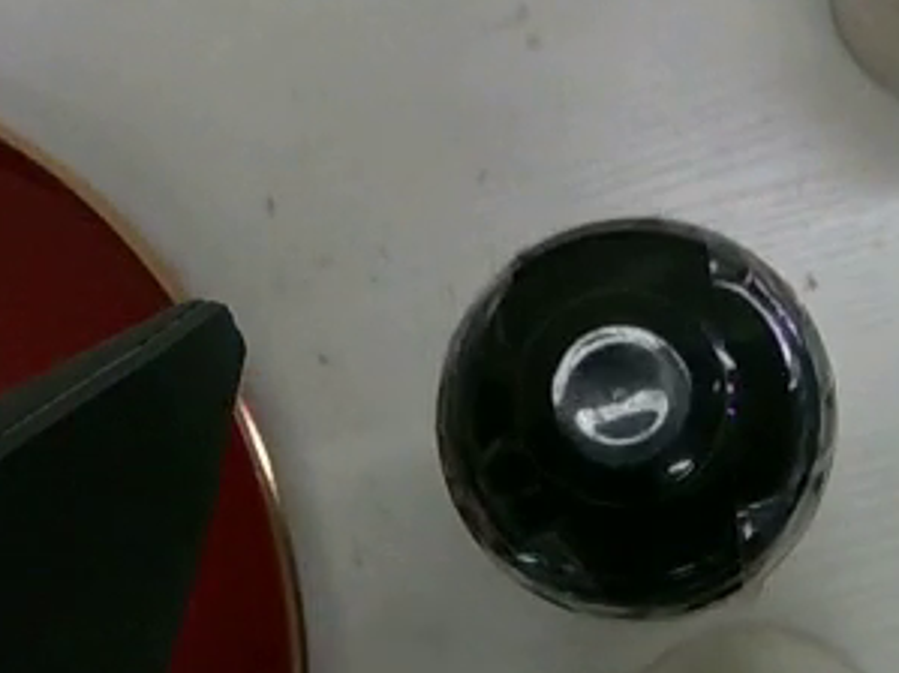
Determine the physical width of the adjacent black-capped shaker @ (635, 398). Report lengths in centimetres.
Approximately 5.7 cm
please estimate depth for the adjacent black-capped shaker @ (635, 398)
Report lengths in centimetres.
Approximately 15.6 cm
